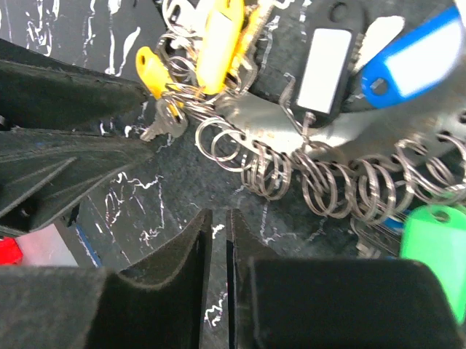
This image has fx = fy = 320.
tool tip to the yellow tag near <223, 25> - 8.5 centimeters.
